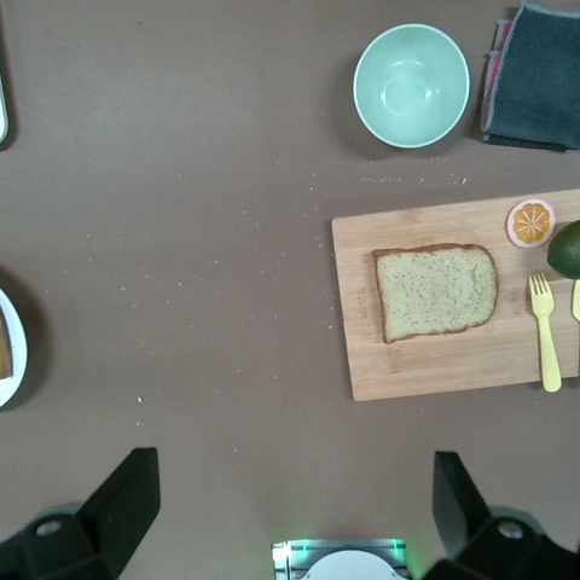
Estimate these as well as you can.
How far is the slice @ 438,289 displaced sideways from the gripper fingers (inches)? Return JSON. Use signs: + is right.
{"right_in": 5.5}
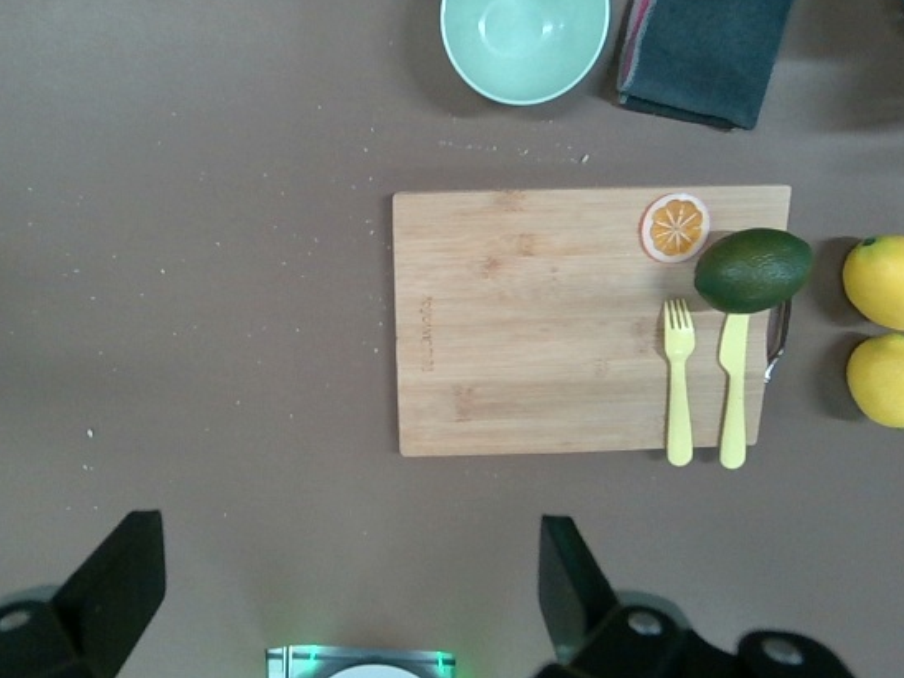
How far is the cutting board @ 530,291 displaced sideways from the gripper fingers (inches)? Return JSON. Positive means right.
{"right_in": 4.9}
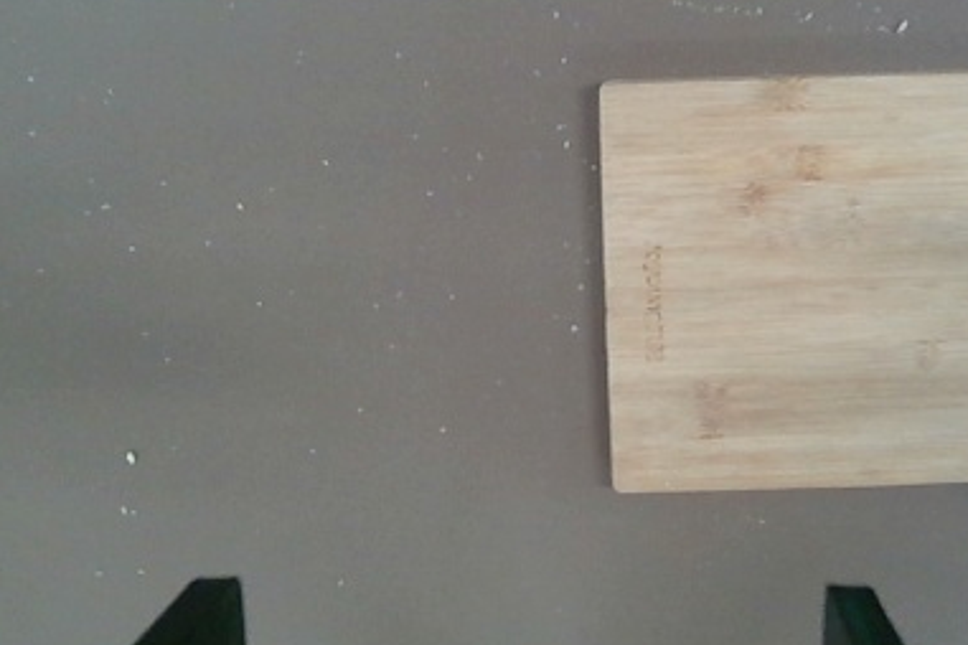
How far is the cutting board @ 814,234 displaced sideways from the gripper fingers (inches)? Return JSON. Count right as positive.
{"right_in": 4.9}
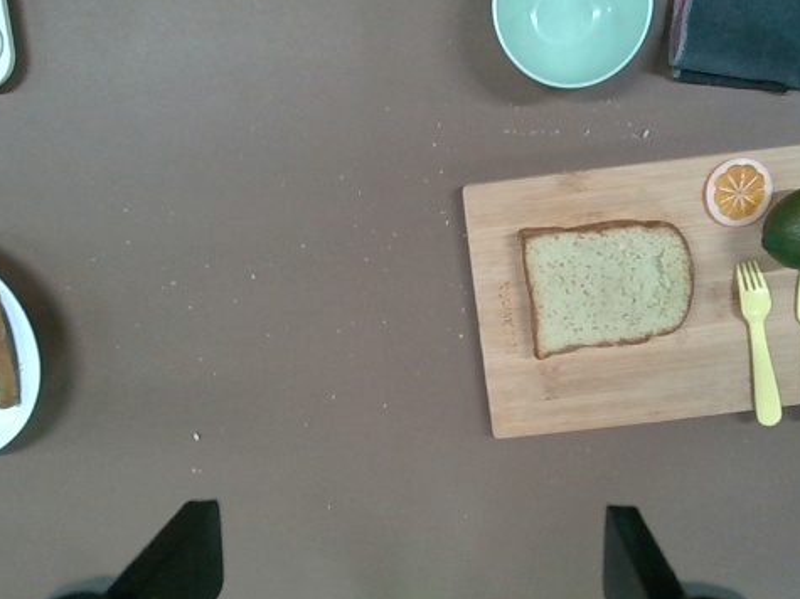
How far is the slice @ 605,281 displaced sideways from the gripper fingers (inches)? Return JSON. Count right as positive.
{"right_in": 5.5}
